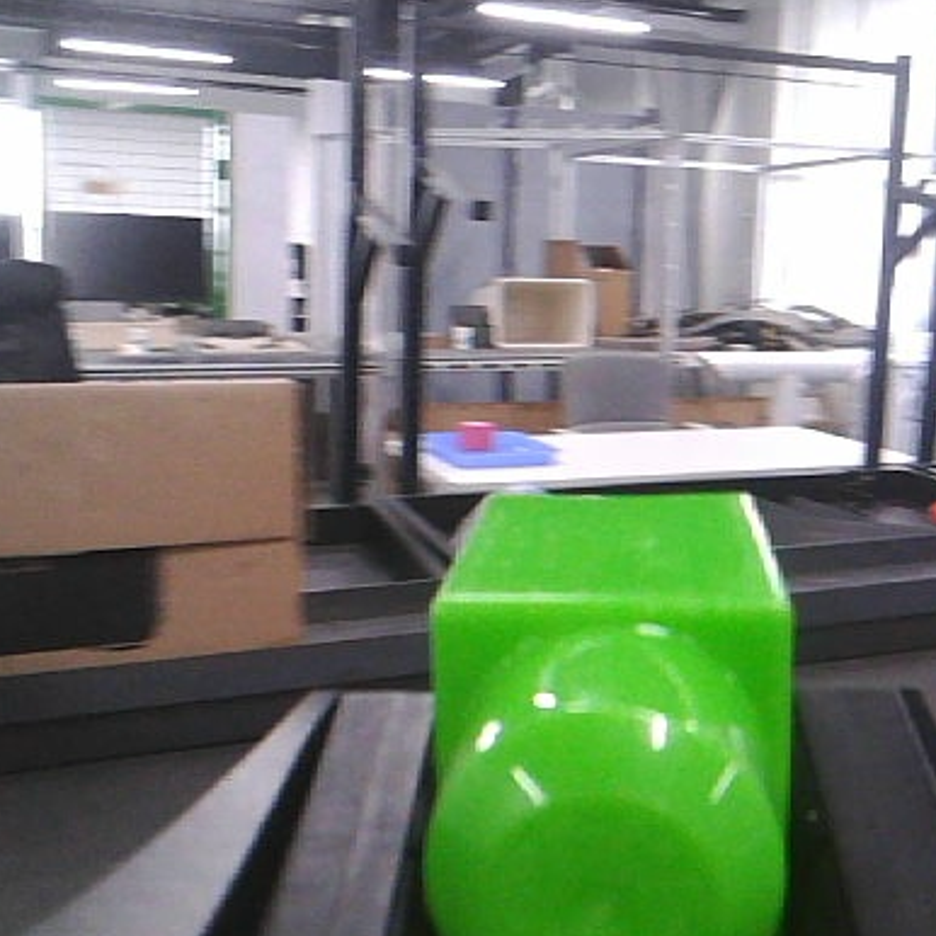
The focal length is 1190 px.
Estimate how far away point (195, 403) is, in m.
1.00
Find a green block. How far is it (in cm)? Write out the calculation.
Location: (609, 605)
Edges: (435, 777), (791, 777)
Apparent size = 791 − 435 = 356 px
True size ≈ 3.1 cm
Depth = focal length × true size / apparent size = 1190 × 3.1 / 356 = 10.4 cm
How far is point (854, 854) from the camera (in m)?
0.09
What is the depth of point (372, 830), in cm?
9.9
